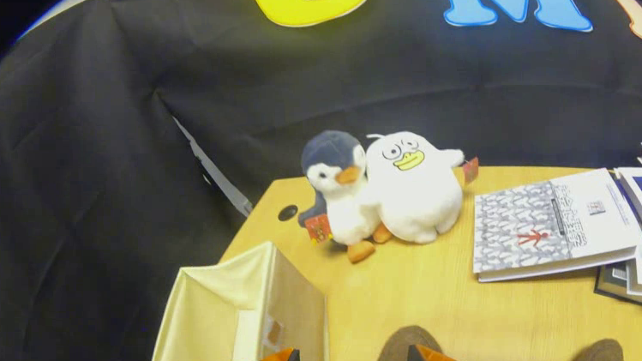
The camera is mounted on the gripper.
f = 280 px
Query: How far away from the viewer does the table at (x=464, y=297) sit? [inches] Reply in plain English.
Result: The camera is 12.7 inches from the table at (x=464, y=297).
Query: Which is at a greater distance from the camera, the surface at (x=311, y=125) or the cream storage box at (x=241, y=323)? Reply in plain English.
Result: The surface at (x=311, y=125) is further.
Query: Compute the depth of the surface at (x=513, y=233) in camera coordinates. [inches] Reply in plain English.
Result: I'd say 12.8 inches.
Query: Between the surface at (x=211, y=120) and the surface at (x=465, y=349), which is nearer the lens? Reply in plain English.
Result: It looks like the surface at (x=465, y=349) is nearer.
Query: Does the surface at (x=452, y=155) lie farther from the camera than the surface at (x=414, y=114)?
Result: no
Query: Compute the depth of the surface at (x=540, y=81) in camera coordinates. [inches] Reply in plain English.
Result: 17.4 inches from the camera.
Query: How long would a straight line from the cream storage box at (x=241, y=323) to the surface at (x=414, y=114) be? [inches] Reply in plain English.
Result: roughly 24.8 inches
